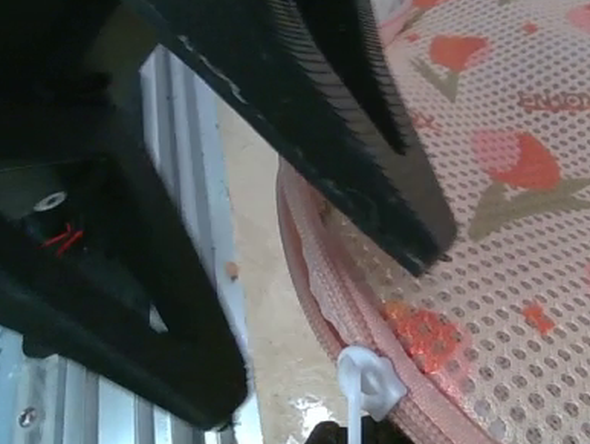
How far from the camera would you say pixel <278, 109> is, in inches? about 2.9 inches
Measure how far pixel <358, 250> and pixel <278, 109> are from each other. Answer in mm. about 33 millimetres
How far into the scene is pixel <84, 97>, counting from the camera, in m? about 0.128 metres
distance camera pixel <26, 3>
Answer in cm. about 10.6 centimetres
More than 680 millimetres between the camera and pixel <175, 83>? no
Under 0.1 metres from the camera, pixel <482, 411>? yes
